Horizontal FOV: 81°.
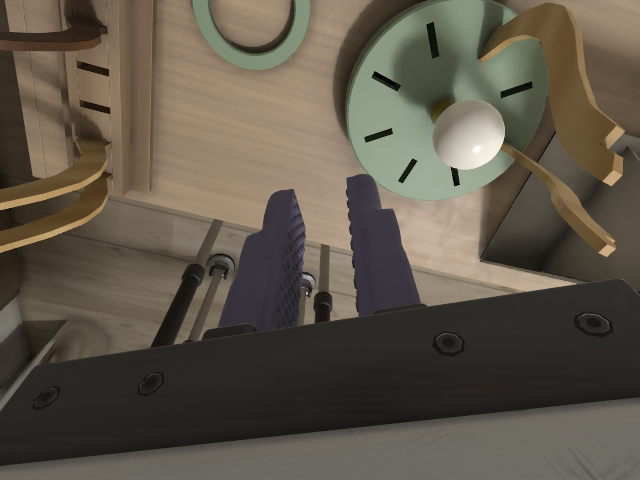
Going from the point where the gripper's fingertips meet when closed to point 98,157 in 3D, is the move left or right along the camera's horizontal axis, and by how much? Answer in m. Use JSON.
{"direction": "left", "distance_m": 0.212}

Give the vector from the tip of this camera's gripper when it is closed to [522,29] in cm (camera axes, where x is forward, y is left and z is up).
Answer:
(13.0, -15.0, 14.4)

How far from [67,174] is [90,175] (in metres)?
0.017

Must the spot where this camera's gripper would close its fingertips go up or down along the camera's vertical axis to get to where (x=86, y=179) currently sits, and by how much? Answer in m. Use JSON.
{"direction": "up", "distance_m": 0.037}

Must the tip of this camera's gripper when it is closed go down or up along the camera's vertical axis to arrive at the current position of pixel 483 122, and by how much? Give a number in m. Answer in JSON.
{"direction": "up", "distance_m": 0.072}

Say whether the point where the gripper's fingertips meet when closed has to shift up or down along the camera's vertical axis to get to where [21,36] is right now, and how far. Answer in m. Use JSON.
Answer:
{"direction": "up", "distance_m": 0.116}

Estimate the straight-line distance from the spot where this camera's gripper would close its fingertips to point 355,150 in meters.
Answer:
0.247

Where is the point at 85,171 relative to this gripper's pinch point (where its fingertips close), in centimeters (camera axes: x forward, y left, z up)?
(17.8, 20.9, 4.6)

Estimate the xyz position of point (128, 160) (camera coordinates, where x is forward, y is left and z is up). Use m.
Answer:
(0.415, 0.212, 0.088)

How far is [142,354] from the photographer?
0.235 feet

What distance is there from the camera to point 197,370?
0.214 ft

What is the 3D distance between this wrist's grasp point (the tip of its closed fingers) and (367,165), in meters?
0.253

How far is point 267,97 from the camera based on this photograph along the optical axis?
0.392 metres

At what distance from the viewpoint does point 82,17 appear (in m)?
0.328

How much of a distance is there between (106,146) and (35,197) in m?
0.114

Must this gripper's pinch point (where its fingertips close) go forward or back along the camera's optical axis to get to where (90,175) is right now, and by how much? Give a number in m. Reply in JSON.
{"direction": "forward", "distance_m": 0.175}

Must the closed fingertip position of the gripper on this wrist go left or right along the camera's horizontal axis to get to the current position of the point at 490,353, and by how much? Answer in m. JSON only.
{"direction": "right", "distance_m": 0.023}

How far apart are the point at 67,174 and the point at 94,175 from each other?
0.065 feet

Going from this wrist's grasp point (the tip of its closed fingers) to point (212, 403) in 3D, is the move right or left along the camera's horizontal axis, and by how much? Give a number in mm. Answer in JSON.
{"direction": "left", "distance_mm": 19}

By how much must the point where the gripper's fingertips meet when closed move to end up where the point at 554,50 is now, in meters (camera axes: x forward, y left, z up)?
(0.084, -0.145, 0.105)
